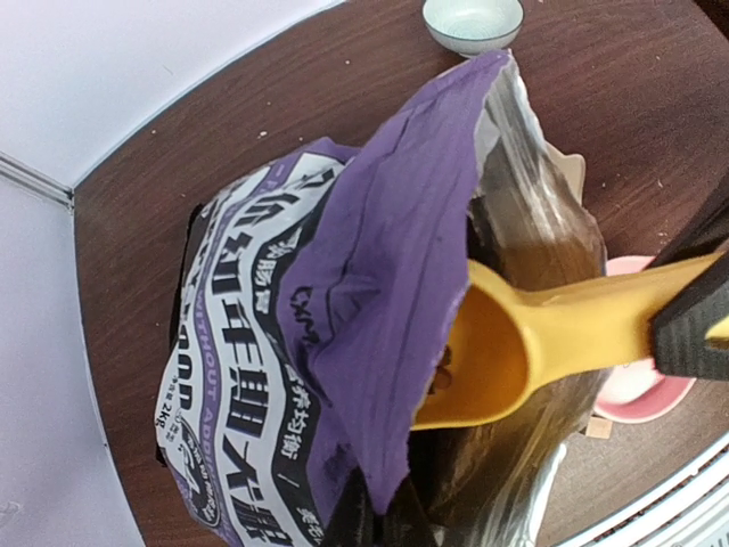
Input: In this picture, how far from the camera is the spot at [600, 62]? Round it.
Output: about 35 centimeters
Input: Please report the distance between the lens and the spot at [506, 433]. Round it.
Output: about 10 centimeters
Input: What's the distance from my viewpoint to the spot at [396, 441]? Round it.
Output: about 7 centimeters
